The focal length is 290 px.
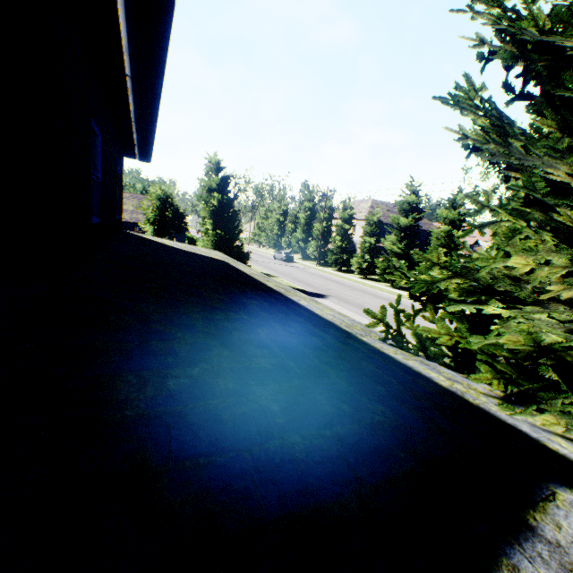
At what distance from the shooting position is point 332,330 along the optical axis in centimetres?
450

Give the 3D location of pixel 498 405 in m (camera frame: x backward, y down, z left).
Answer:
(-2.93, 1.21, -2.17)

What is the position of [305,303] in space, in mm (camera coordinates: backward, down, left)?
(-6773, 392, -455)

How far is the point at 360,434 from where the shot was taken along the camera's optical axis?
184 centimetres

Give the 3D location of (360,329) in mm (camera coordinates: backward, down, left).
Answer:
(-5379, 815, -1387)

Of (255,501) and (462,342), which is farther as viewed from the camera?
(462,342)

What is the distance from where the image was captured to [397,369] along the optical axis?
3420 millimetres

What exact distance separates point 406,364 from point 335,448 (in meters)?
2.45

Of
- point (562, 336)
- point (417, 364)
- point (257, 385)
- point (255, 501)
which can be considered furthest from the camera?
point (417, 364)

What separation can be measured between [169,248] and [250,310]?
7.05 metres

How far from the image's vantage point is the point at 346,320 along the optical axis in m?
5.97

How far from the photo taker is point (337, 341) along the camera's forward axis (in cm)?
389

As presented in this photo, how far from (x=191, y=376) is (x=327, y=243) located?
45.8 m

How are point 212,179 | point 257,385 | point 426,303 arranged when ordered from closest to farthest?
point 257,385 < point 426,303 < point 212,179

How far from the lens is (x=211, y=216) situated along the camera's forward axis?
23.5m

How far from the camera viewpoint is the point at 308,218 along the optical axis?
167 ft

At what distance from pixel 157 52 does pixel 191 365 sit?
4269 mm

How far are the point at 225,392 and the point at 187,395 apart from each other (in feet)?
0.79

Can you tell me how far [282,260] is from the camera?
153ft

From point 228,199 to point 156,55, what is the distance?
763 inches

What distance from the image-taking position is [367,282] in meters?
34.3

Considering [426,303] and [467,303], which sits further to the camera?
[426,303]

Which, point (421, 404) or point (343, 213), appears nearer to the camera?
point (421, 404)
